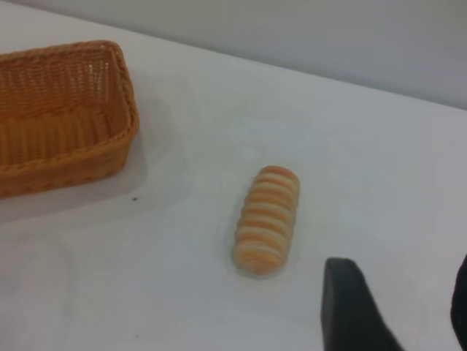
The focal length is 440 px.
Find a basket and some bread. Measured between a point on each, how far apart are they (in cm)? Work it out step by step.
Basket: at (66, 165), depth ≈ 49.9 cm
Bread: at (268, 220), depth ≈ 50.5 cm
Difference in the image plane ≈ 23.5 cm
Depth difference = 50.5 - 49.9 = 0.6 cm
Distance = √(difference in the image plane² + depth difference²) = √(23.5² + 0.6²) = 23.5 cm
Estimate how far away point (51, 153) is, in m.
0.585
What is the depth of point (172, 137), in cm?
63.3
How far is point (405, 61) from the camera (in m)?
0.694
